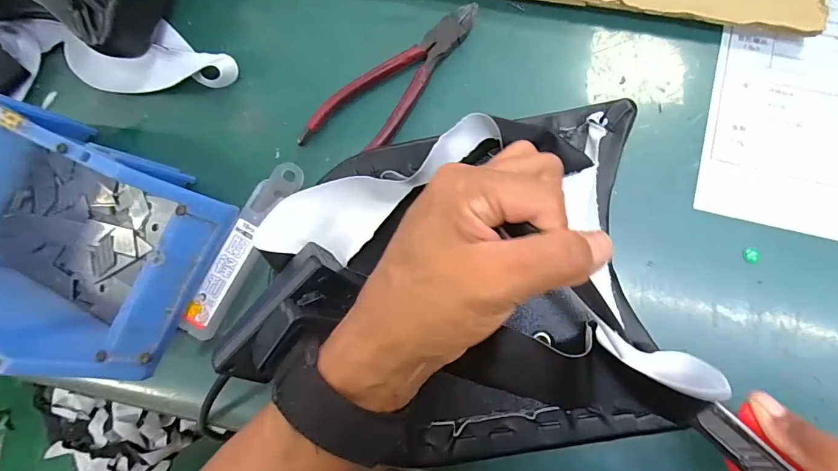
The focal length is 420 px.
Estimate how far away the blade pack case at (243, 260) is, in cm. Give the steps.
Edge pixels: (294, 163), (191, 336)
Physical size across the line of sight ≈ 13.6 cm
Size in pixels = √((294 − 191)² + (336 − 163)²) = 201 px
Distance from the camera = focal length × physical size ÷ size in pixels = 420 × 13.6 ÷ 201 = 28.4 cm
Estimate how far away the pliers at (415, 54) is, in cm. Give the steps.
Edge pixels: (298, 144), (474, 22)
Physical size across the line of sight ≈ 15.1 cm
Size in pixels = √((474 − 298)² + (144 − 22)²) = 214 px
Distance from the camera = focal length × physical size ÷ size in pixels = 420 × 15.1 ÷ 214 = 29.6 cm
